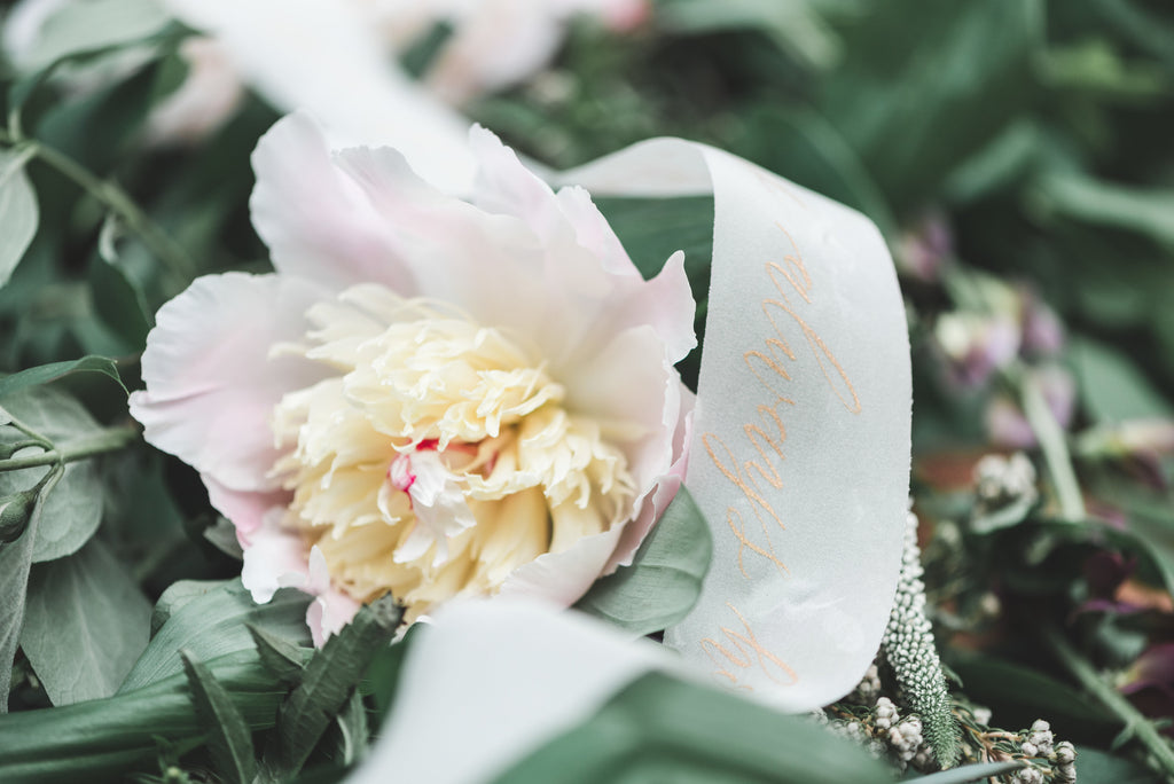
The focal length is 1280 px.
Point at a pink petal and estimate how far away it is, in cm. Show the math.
Location: (225, 374)
Endpoints: (194, 468), (255, 277)
Size in pixels = √((255 - 194)² + (468 - 277)²) = 201 px
True size ≈ 4.3 cm
Depth = focal length × true size / size in pixels = 1280 × 4.3 / 201 = 27.4 cm
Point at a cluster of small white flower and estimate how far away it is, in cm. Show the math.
Location: (920, 655)
Endpoints: (910, 511), (942, 766)
Size in pixels = √((942 - 910)² + (766 - 511)²) = 257 px
True size ≈ 5.2 cm
Depth = focal length × true size / size in pixels = 1280 × 5.2 / 257 = 25.9 cm
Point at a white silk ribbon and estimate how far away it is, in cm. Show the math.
Location: (787, 426)
Endpoints: (759, 167), (820, 703)
Size in pixels = √((820 - 759)² + (703 - 167)²) = 539 px
True size ≈ 11.1 cm
Depth = focal length × true size / size in pixels = 1280 × 11.1 / 539 = 26.4 cm
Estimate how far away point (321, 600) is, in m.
0.27
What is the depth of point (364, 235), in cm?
28.2
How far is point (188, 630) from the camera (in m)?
0.26
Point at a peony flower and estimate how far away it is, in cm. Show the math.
Location: (422, 383)
Endpoints: (149, 345), (685, 415)
Size in pixels = √((685 - 149)² + (415 - 345)²) = 541 px
True size ≈ 11.3 cm
Depth = focal length × true size / size in pixels = 1280 × 11.3 / 541 = 26.7 cm
